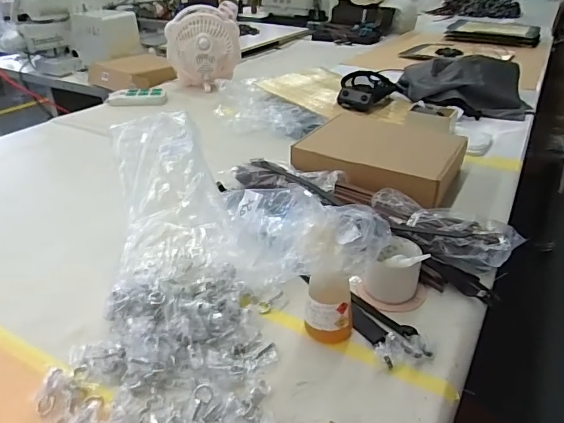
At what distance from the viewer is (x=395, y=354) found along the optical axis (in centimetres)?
56.9

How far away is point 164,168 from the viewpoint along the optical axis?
2.346 feet

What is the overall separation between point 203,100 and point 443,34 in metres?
1.641

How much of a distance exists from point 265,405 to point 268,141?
0.796m

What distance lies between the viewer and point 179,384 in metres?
0.549

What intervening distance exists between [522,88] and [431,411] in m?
1.497

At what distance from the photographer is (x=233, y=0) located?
2569 millimetres

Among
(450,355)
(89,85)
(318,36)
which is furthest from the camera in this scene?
(318,36)

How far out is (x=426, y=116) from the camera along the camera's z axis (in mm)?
1125

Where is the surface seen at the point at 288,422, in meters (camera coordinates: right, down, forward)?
(0.008, 0.242, 0.509)

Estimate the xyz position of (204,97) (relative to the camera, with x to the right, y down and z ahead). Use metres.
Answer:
(-0.280, -0.412, 1.601)

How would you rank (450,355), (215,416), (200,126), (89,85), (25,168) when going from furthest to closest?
(89,85) > (200,126) > (25,168) > (450,355) > (215,416)

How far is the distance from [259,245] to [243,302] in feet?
0.328

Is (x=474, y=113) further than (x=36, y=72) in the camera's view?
No

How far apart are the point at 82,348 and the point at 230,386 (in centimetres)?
20.9

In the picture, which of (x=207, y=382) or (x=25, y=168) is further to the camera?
(x=25, y=168)

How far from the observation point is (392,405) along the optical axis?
0.518m

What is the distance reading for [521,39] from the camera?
2311 mm

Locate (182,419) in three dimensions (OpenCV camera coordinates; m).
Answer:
(-0.110, 0.230, 0.492)

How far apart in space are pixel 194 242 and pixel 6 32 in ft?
5.389

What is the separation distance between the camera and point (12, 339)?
629 mm

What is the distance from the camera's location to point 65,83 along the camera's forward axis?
198.9 cm

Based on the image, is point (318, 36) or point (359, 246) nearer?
point (359, 246)
